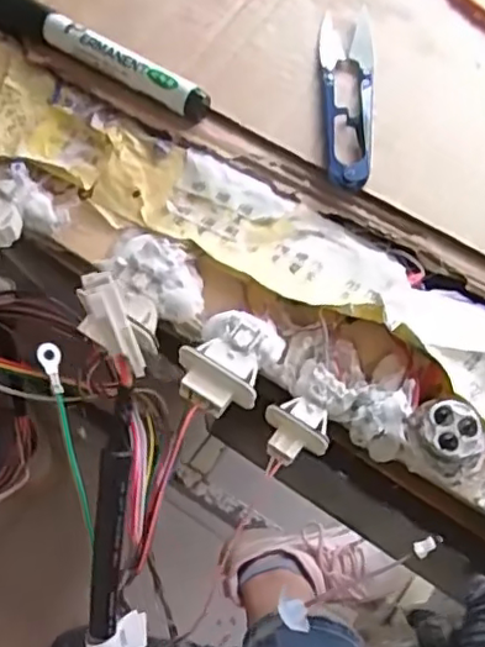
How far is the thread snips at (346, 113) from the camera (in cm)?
37.6
